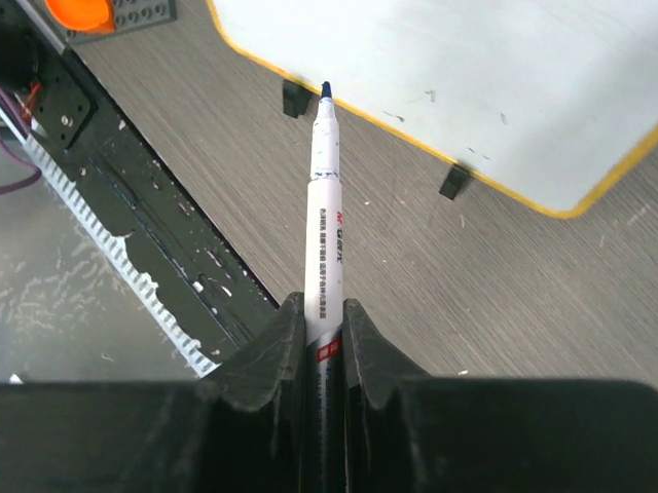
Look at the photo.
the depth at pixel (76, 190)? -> 48.7 cm.
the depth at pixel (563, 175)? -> 25.4 cm.
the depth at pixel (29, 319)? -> 55.7 cm.
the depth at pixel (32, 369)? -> 57.2 cm.
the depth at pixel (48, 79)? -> 46.2 cm.
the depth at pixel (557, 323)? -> 32.5 cm.
